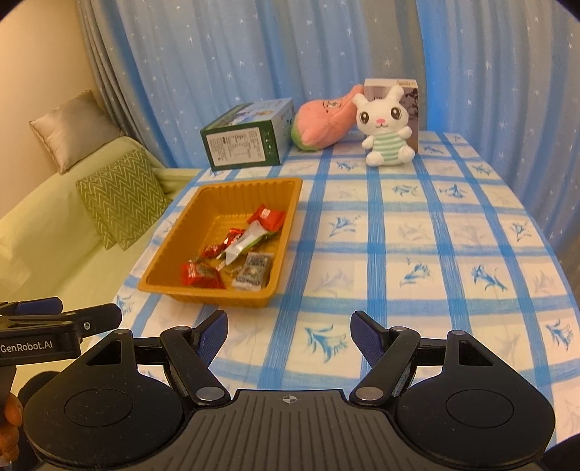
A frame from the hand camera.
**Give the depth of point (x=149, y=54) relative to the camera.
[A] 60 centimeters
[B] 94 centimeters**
B

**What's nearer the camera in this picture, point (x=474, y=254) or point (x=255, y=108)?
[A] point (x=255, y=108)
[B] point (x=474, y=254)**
B

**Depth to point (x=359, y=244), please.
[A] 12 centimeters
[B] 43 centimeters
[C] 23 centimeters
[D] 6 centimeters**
B

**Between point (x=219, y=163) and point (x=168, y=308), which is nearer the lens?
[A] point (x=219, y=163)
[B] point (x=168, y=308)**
B

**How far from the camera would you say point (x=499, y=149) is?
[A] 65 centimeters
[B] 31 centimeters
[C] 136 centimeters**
A

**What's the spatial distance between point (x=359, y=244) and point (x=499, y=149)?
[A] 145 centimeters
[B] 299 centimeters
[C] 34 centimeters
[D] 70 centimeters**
D

